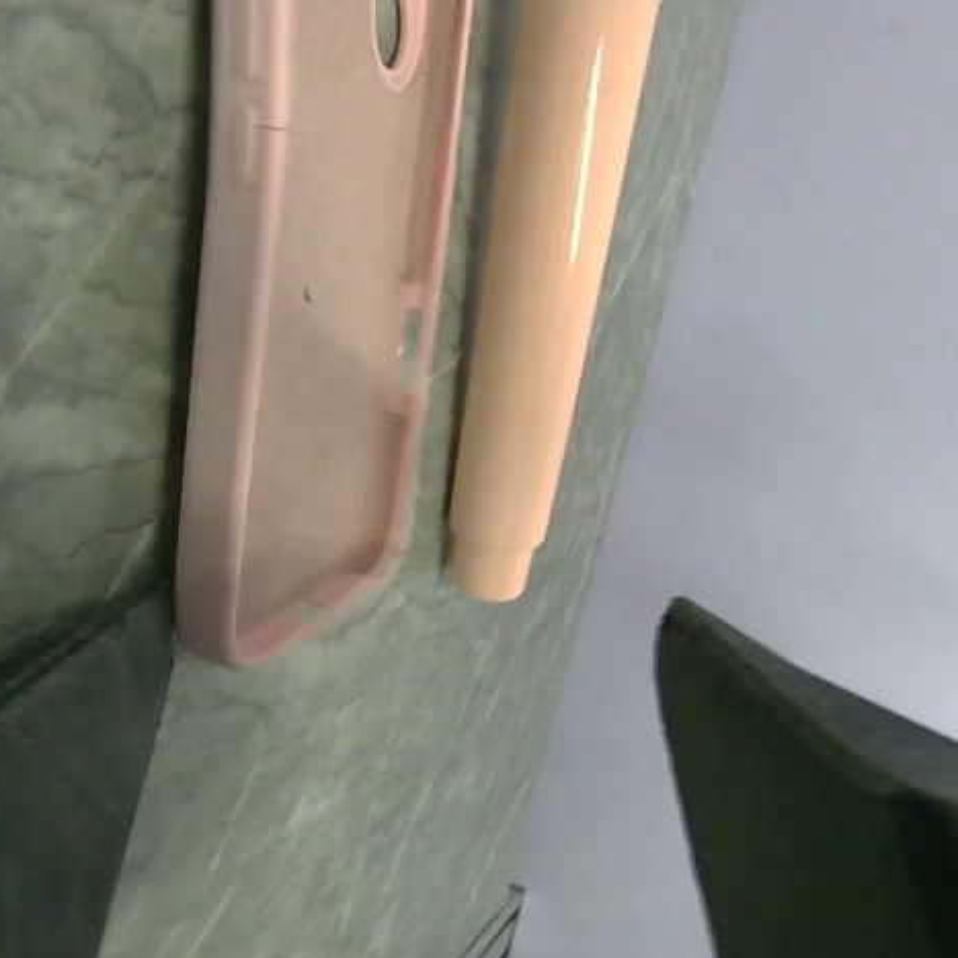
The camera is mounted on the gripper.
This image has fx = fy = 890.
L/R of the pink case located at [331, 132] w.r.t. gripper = left
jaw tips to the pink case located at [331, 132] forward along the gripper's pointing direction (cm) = 8
